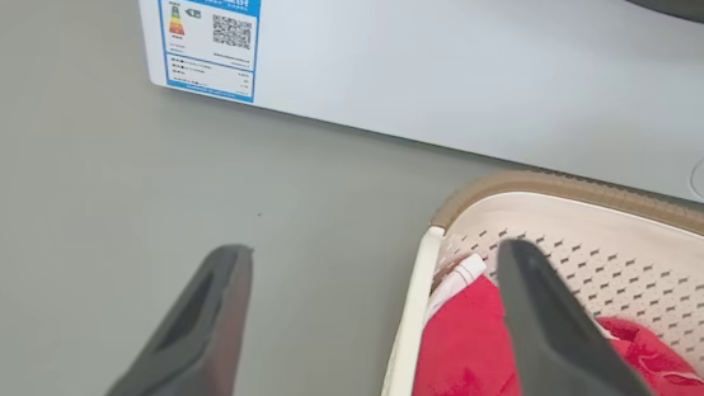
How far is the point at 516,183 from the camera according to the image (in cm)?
35.9

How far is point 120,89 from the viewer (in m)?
0.449

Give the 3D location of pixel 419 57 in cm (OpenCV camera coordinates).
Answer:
(4.7, -9.6, 42.4)

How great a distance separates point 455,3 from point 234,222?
20.3 cm

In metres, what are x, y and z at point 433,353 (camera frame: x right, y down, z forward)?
(0.048, 0.092, 0.358)

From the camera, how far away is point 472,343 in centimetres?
36.3

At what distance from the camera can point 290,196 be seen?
1.467ft

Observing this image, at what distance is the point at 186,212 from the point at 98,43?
15.0 centimetres

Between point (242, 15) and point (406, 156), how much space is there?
163mm

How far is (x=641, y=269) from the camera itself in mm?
389

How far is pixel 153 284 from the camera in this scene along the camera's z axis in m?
0.387

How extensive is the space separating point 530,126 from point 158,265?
0.282 metres

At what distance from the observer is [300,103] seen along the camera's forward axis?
0.472 m

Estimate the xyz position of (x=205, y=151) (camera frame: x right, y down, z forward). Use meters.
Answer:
(-0.103, -0.032, 0.446)

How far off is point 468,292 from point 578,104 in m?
0.166

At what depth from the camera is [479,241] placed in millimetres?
384

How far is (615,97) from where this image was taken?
0.421m

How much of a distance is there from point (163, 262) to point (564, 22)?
0.959 feet
